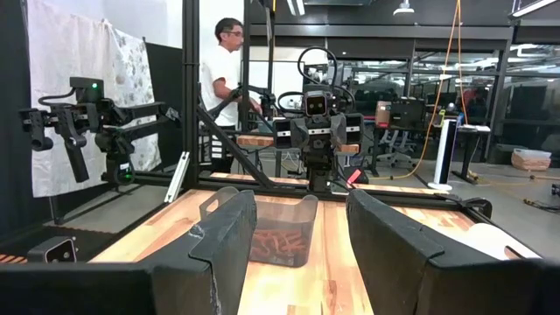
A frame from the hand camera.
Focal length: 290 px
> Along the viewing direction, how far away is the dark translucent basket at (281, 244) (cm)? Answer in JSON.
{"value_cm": 44.5}
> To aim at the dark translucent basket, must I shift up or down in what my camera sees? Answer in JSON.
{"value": "down"}
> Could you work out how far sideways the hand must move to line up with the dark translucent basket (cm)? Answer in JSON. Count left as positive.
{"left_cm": 0.8}
